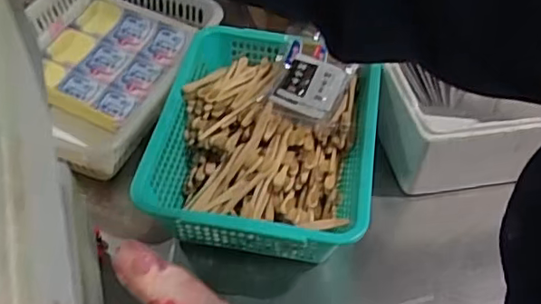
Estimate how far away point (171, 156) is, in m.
0.72
